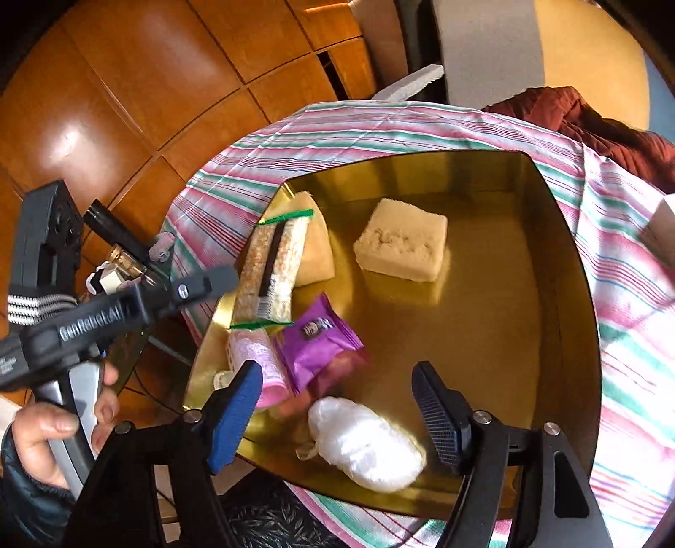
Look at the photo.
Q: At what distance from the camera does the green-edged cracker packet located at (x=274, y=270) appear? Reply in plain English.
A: The estimated depth of the green-edged cracker packet located at (x=274, y=270) from the camera is 19.7 cm.
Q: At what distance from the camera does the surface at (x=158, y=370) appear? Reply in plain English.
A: The estimated depth of the surface at (x=158, y=370) from the camera is 87.5 cm.
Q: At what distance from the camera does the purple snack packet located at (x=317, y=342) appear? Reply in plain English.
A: The estimated depth of the purple snack packet located at (x=317, y=342) from the camera is 17.4 cm.
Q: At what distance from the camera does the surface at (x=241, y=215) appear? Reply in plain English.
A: The estimated depth of the surface at (x=241, y=215) from the camera is 39.4 cm.
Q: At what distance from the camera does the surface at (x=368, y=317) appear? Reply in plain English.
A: The estimated depth of the surface at (x=368, y=317) from the camera is 21.0 cm.
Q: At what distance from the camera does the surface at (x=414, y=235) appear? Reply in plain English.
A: The estimated depth of the surface at (x=414, y=235) from the camera is 19.5 cm.
